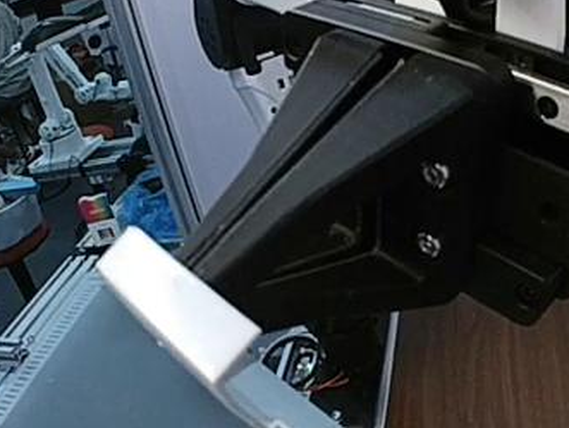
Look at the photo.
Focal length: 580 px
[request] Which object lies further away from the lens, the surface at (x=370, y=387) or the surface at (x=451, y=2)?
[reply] surface at (x=370, y=387)
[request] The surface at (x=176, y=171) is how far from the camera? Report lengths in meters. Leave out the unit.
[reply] 0.787
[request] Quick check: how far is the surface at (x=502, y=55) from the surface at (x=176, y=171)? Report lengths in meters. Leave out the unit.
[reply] 0.684
